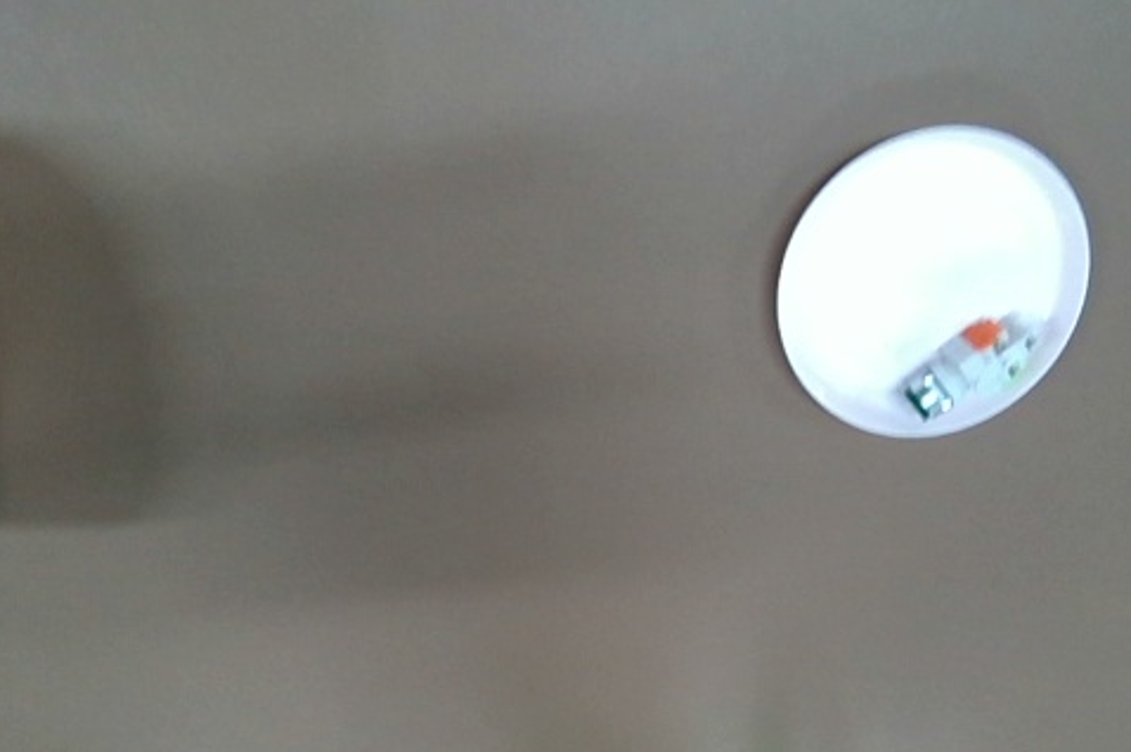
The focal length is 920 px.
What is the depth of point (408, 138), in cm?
52.1
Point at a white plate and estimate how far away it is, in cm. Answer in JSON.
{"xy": [952, 225], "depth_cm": 54.1}
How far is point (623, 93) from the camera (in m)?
0.512
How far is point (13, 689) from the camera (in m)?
0.690
